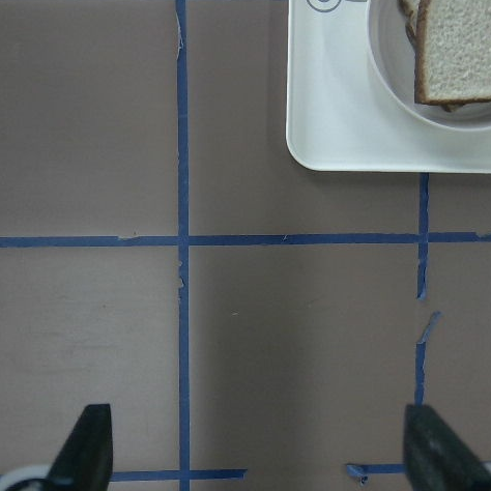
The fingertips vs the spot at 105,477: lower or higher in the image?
higher
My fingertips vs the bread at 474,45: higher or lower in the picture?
lower
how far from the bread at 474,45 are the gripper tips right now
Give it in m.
0.436
